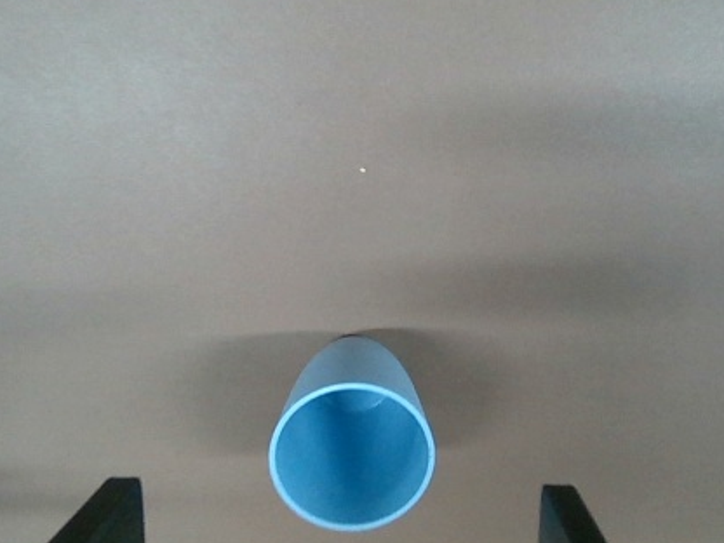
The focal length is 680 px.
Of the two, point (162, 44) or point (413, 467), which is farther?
point (162, 44)

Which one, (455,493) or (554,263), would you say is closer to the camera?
(554,263)

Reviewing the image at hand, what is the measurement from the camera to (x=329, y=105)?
15.23 inches

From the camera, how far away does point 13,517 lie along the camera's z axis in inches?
17.70

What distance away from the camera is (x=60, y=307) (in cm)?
41.6

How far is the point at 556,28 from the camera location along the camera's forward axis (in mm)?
376

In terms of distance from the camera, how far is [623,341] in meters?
0.419

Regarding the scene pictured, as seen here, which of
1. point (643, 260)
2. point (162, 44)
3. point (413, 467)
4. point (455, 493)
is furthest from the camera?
point (455, 493)

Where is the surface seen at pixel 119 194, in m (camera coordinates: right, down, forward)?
(-0.142, -0.045, 0.399)

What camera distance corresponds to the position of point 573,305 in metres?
0.414

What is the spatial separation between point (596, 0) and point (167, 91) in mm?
247

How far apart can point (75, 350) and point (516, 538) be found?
311mm

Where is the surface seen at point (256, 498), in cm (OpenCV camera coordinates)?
(-6.9, 14.9, 44.6)

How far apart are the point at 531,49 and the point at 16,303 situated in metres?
0.341

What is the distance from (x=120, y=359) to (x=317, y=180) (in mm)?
166

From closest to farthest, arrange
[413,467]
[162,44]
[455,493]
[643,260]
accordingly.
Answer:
[413,467] → [162,44] → [643,260] → [455,493]

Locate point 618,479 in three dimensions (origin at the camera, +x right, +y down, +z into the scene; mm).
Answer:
(170, 138, 441)

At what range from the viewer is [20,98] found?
0.387 meters

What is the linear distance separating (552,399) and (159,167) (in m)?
0.281

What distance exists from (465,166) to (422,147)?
0.028m

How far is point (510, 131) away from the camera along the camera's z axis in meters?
0.390

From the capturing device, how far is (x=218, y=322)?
0.418 meters
